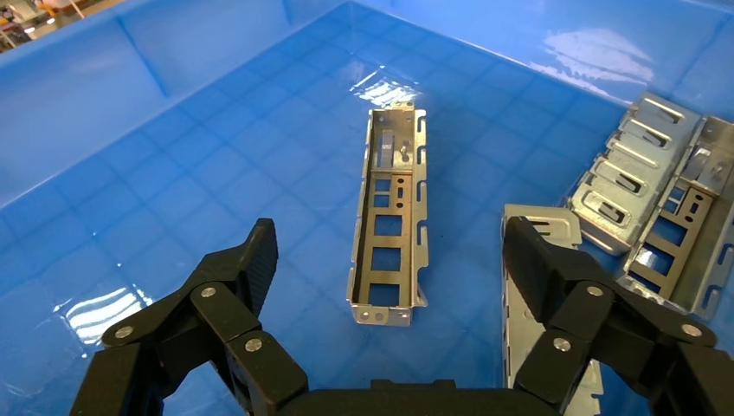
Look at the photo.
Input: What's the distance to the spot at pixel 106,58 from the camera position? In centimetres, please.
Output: 26
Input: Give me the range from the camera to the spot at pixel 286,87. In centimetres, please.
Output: 32
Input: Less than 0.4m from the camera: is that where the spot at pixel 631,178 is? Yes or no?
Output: yes
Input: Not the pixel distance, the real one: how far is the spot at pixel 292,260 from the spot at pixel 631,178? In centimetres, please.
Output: 20
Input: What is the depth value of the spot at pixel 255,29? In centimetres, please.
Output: 33
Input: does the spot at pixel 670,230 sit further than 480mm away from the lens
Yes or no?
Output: no
